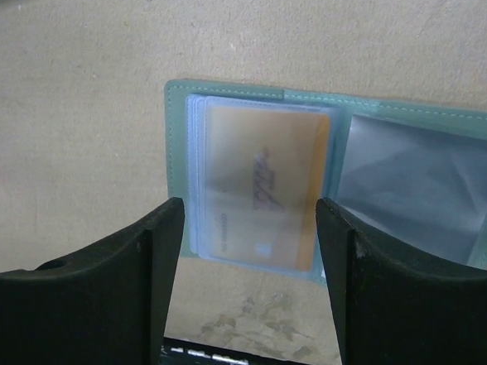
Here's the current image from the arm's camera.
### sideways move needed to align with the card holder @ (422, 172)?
0.081 m to the right.

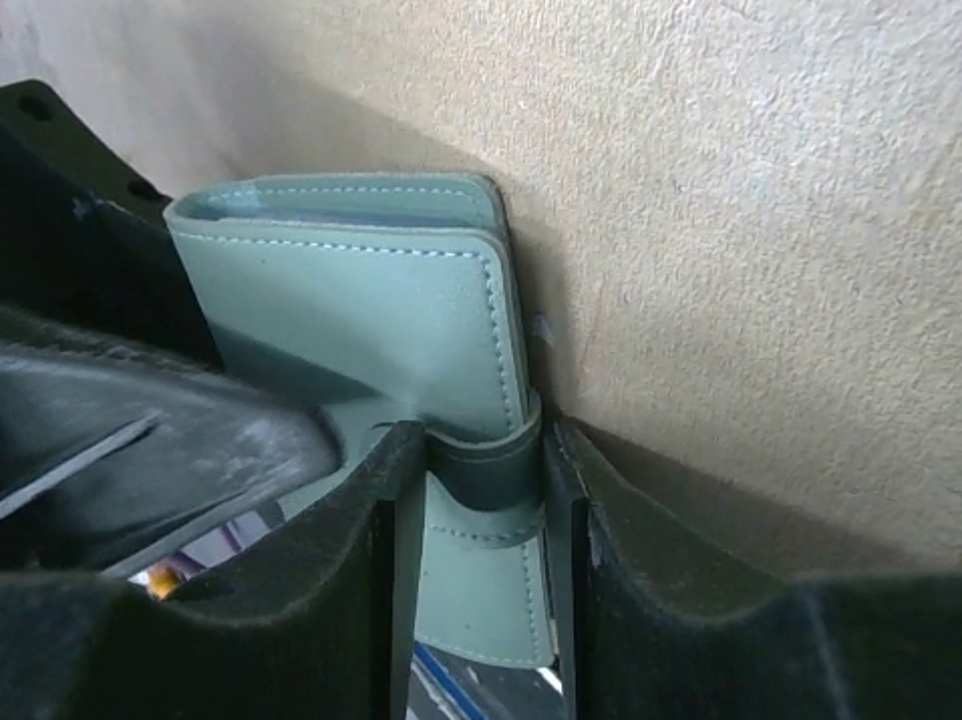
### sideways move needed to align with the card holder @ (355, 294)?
0.023 m to the left.

